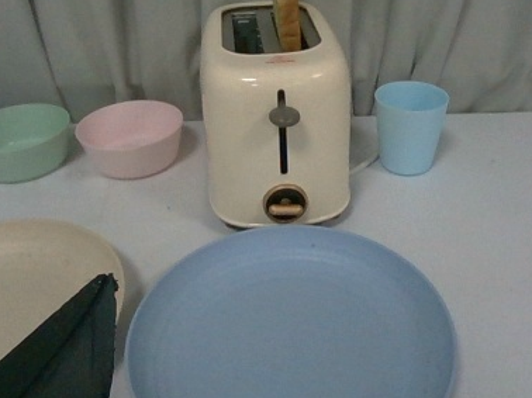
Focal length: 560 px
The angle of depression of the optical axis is 36 deg.
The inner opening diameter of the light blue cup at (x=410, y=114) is 65mm.
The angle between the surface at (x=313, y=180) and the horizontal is 84 deg.
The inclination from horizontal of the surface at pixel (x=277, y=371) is 1 deg.
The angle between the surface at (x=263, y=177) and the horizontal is 85 deg.
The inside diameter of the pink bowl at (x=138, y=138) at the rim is 103mm.
